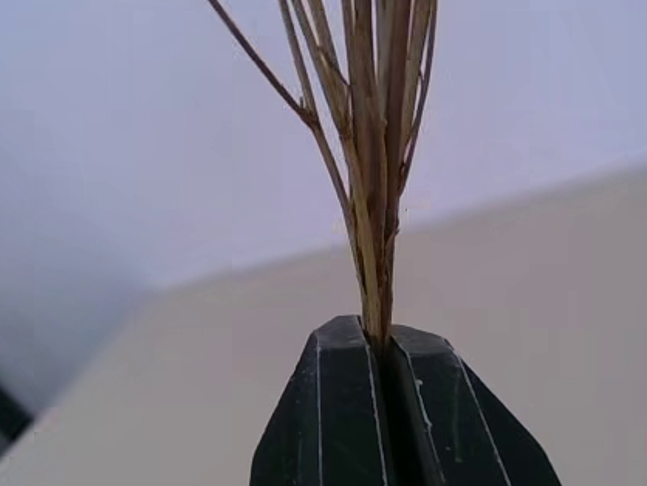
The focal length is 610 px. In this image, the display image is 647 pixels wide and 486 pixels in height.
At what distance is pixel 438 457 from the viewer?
0.204 ft

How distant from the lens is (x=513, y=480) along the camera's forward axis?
61mm

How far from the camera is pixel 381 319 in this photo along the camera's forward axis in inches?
3.33

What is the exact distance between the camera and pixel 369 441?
64 mm

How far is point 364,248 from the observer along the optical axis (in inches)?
3.34

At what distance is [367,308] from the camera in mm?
85

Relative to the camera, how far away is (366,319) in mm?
87

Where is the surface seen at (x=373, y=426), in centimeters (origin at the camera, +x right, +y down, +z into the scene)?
(0.6, 2.0, 6.6)

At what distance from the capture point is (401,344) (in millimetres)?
81

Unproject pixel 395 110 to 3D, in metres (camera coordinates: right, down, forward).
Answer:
(0.010, -0.018, 0.087)

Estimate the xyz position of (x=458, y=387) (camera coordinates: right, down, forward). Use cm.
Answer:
(1.6, 1.7, 7.2)

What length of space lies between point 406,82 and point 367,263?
0.026 m

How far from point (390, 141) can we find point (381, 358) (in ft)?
0.100

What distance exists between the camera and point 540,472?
0.063 meters
